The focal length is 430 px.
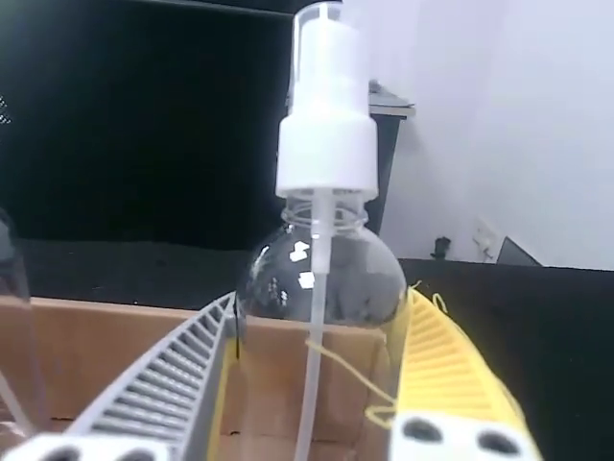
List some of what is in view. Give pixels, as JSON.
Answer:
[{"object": "capped bottle", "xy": [326, 274]}]

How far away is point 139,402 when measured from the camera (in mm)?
82

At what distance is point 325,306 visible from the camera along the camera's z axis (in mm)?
100
